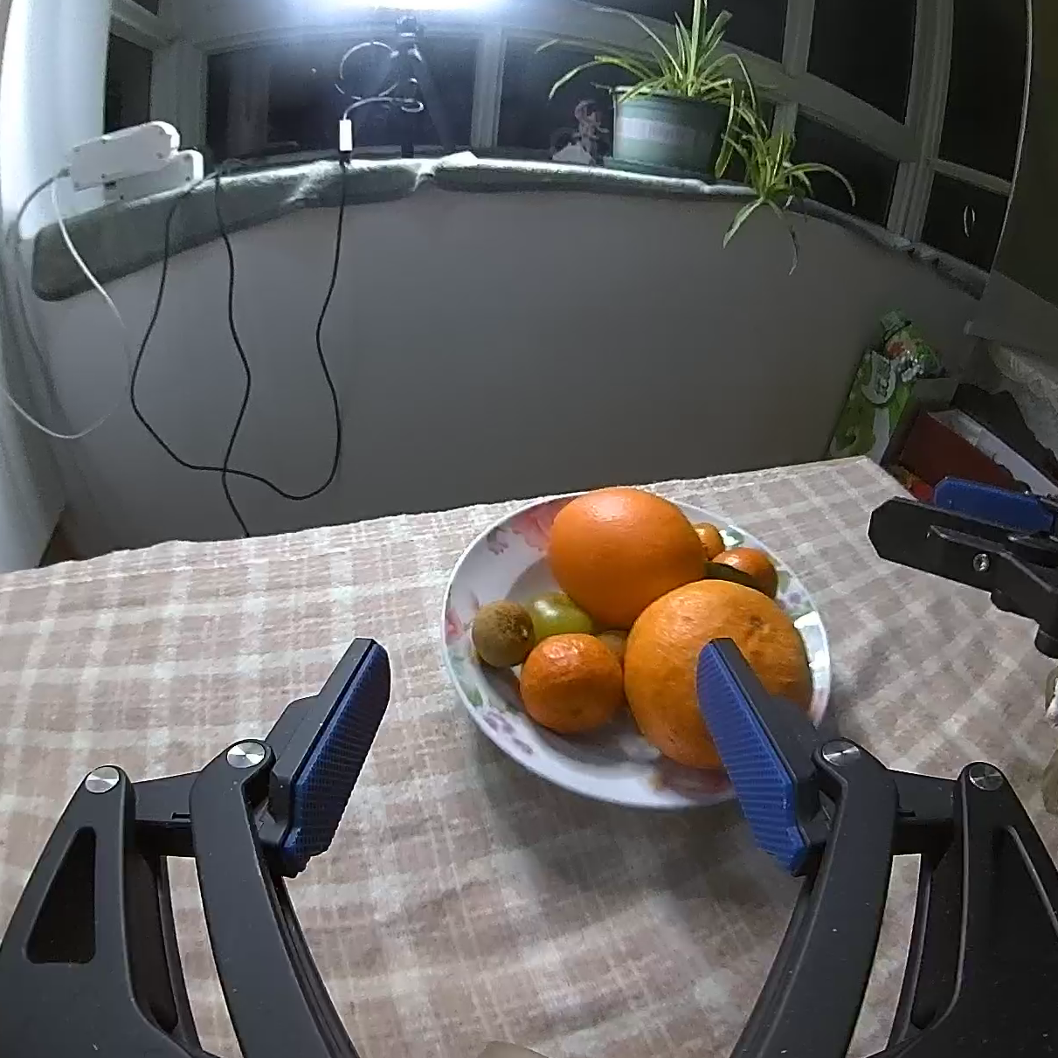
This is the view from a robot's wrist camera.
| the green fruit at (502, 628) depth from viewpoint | 204 mm |
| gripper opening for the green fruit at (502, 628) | 25 mm |
